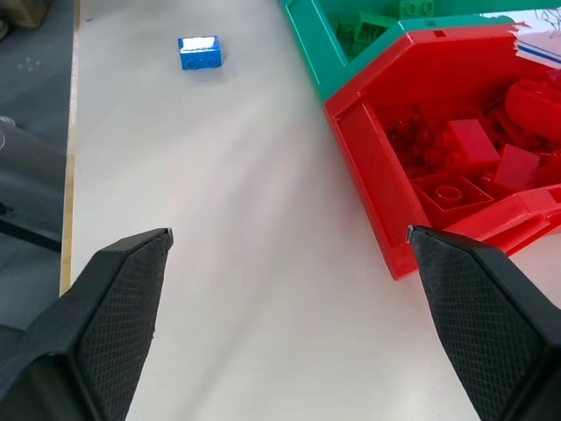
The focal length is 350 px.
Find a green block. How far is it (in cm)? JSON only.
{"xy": [372, 25], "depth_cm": 26.7}
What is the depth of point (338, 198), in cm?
22.7
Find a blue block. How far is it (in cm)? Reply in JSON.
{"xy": [199, 53], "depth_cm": 27.6}
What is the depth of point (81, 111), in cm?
25.4
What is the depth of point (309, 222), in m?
0.219
